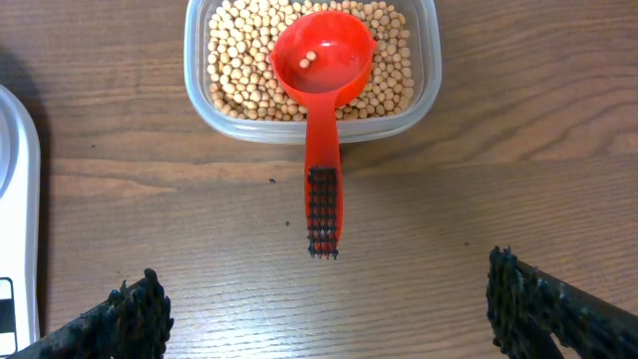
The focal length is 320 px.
how far do the fingers have to go forward to get to the red plastic scoop
I need it in centimetres. 16.3
How far in the gripper's pointing direction does the bowl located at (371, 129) lie beyond the fingertips, in centimetres? 12.1
What's the straight-line gap from fingertip to the scale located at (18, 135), in centimetres? 26.6
